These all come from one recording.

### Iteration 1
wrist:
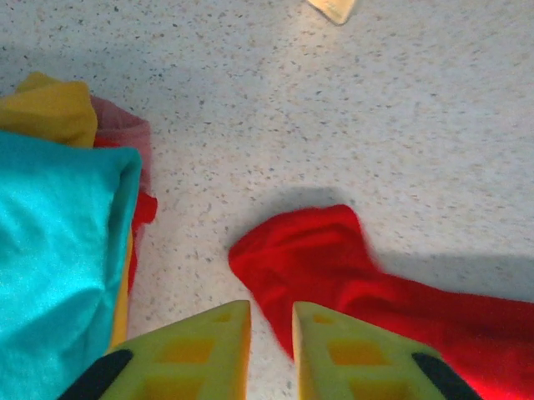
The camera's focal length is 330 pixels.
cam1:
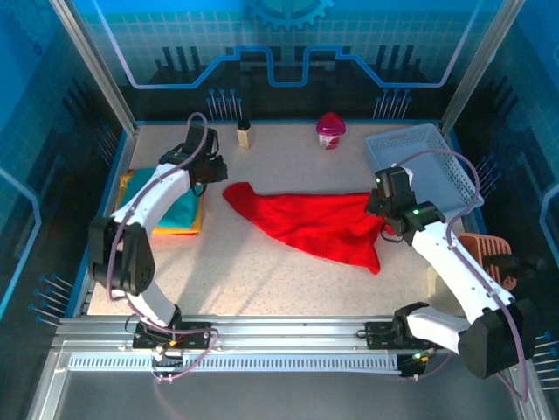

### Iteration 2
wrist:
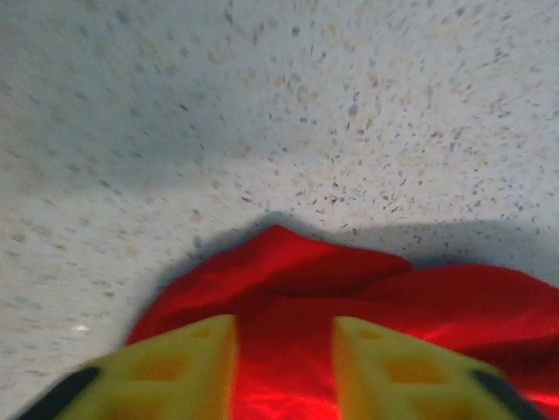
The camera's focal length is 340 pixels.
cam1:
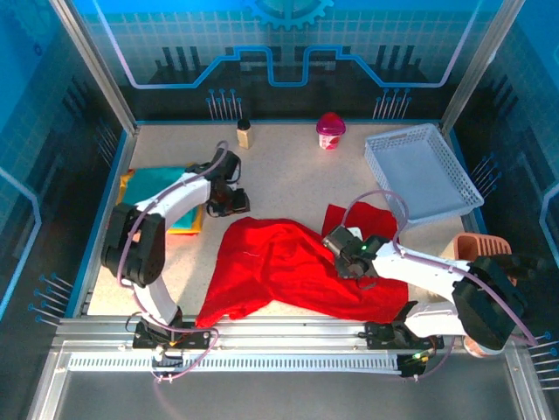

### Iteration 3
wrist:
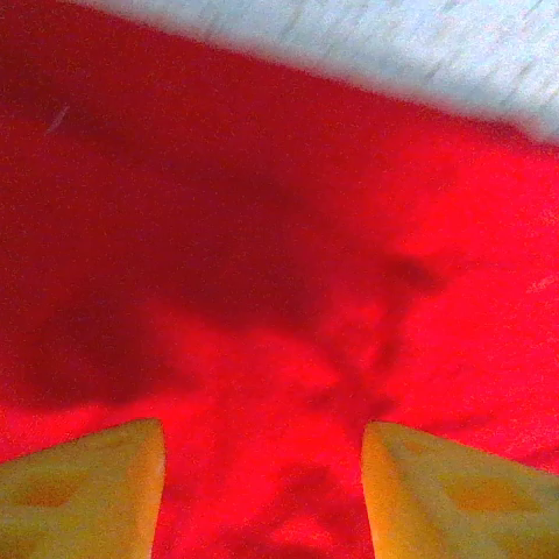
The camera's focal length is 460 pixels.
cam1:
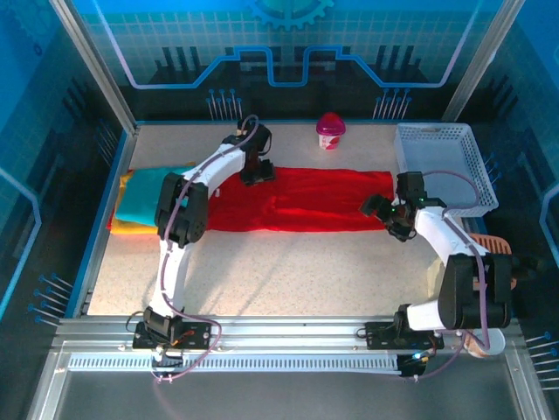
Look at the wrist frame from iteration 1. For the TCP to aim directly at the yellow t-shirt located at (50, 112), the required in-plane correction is 105 millimeters to the left and 40 millimeters up.
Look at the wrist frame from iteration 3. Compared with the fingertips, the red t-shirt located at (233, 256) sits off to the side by 8 millimeters to the left.
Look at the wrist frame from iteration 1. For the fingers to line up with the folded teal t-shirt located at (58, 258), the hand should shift 86 millimeters to the left.
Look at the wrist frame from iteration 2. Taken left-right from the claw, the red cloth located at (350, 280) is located 29 millimeters to the right.
